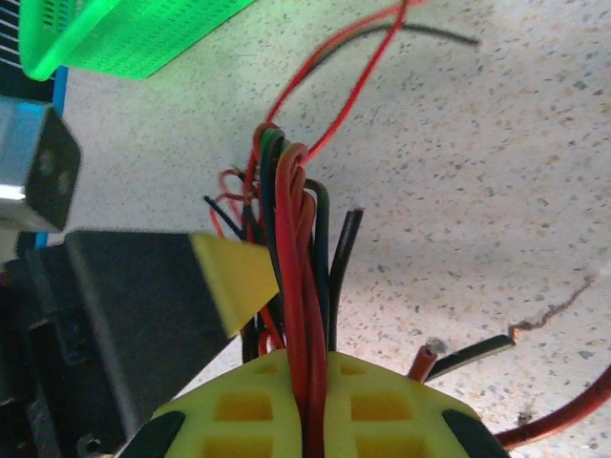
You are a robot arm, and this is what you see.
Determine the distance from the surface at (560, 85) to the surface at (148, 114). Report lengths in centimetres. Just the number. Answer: 35.7
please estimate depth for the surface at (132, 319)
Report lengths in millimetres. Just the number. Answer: 102
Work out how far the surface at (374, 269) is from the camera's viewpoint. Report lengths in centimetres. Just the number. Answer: 21.0
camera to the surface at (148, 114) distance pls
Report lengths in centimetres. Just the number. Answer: 38.4
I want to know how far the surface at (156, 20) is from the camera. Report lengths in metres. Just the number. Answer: 0.284
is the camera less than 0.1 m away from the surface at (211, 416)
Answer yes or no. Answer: yes
